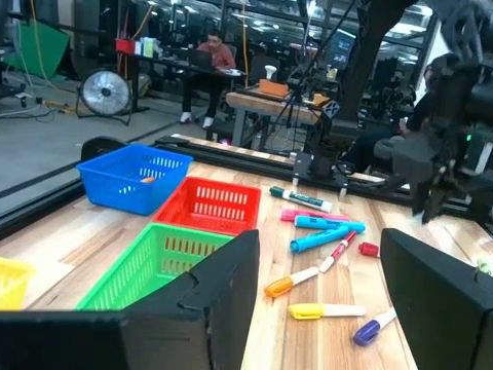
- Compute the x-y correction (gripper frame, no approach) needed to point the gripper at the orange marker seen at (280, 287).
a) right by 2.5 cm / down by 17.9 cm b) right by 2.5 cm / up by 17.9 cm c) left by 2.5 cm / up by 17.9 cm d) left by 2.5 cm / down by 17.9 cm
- d) left by 2.5 cm / down by 17.9 cm
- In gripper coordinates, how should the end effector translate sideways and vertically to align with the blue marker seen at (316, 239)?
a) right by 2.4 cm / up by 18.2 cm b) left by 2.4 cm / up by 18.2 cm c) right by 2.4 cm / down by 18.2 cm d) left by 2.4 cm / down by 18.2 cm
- c) right by 2.4 cm / down by 18.2 cm
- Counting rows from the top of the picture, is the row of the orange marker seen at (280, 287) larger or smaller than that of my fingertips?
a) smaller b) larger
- b) larger
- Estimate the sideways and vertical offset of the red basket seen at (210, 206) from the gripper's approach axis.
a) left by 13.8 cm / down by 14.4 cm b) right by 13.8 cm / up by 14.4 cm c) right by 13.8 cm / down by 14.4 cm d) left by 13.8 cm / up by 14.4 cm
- a) left by 13.8 cm / down by 14.4 cm
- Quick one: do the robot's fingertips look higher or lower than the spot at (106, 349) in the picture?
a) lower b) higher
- b) higher
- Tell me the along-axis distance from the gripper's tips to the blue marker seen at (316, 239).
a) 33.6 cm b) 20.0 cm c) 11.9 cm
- a) 33.6 cm
